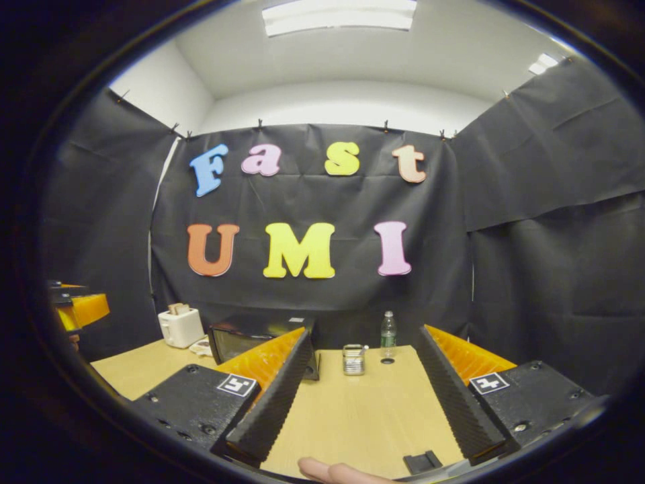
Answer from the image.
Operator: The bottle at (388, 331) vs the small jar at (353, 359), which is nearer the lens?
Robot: small jar
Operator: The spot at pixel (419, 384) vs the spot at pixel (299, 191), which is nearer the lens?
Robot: spot at pixel (419, 384)
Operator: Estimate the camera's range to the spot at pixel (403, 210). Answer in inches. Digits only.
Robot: 43.1
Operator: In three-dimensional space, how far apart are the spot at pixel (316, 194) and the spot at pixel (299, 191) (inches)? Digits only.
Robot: 4.0
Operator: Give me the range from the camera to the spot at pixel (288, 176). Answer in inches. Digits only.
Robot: 45.9
